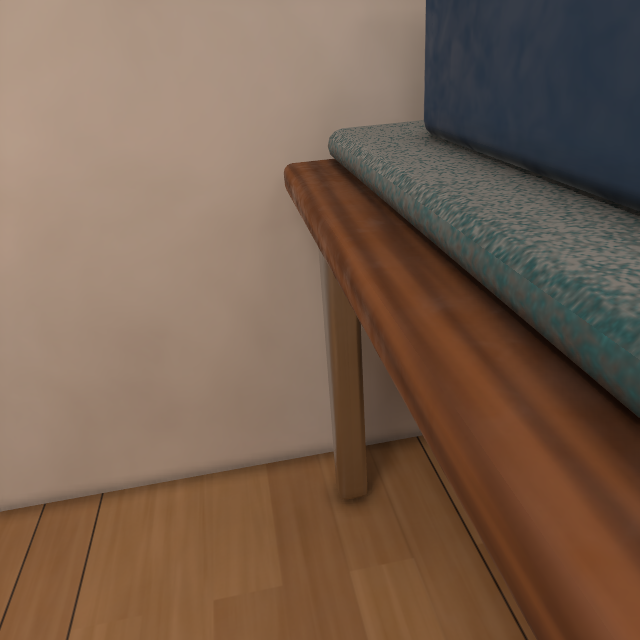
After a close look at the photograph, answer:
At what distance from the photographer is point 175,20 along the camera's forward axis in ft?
2.640

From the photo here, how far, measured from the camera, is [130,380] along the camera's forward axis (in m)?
1.059

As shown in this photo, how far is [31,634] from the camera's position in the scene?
2.916 ft

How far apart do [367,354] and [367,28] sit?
60.9 cm

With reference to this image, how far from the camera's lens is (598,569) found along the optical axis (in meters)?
0.185

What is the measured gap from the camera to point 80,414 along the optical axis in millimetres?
1072

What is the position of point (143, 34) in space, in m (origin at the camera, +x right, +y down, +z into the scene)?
(-0.266, -0.431, 0.805)

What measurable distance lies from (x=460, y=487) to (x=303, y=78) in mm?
782

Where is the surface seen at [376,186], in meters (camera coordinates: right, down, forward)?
(0.063, -0.148, 0.591)

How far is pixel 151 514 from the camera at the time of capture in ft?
3.621

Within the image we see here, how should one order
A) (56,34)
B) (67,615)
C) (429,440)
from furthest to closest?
(67,615) > (56,34) > (429,440)

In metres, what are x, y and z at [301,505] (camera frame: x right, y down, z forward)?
(-0.038, 0.381, 1.097)

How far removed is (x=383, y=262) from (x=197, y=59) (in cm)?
57.7

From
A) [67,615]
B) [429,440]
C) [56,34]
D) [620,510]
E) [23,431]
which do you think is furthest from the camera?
[23,431]

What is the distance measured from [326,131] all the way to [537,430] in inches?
30.30

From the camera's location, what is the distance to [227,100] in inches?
34.11

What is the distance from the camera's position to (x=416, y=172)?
0.524m

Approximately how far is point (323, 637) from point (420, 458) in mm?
453

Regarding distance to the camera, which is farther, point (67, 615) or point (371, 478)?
point (371, 478)

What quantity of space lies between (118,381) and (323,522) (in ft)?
1.614

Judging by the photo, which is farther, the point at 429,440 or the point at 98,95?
the point at 98,95

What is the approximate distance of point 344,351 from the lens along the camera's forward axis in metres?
0.931

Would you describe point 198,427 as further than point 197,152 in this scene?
Yes
